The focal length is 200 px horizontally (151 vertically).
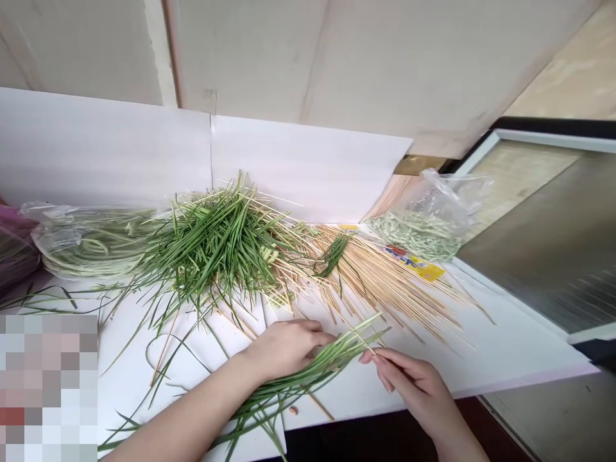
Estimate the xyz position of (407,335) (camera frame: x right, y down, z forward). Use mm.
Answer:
(176, 257, 417)

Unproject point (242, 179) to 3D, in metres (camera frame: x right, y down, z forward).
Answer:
(-0.174, -0.180, 0.520)

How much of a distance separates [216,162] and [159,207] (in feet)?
0.697

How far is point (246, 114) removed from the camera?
1.462 feet

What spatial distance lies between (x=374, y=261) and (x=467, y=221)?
0.254 metres

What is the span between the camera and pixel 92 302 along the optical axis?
287 millimetres

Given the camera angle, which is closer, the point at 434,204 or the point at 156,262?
the point at 156,262

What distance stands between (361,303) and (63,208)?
2.099 ft

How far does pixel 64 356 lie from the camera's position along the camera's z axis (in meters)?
0.287

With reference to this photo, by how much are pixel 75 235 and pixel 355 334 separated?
1.750 feet

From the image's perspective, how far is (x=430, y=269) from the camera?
0.619 m

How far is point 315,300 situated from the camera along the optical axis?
0.430 metres

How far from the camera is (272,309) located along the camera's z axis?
1.223 feet

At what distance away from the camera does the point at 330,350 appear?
0.883 feet

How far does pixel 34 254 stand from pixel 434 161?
1101 mm

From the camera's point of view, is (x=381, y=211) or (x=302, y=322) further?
(x=381, y=211)

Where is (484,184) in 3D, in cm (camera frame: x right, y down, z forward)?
(42.8, -15.2, 62.1)

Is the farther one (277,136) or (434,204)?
(434,204)

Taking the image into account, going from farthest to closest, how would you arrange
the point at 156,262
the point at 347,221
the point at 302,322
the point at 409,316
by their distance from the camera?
the point at 347,221
the point at 409,316
the point at 156,262
the point at 302,322

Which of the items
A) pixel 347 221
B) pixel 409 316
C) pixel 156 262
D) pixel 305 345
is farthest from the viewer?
pixel 347 221

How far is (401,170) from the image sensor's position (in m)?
0.688

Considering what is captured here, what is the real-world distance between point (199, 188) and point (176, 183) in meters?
0.058

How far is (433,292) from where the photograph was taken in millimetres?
545
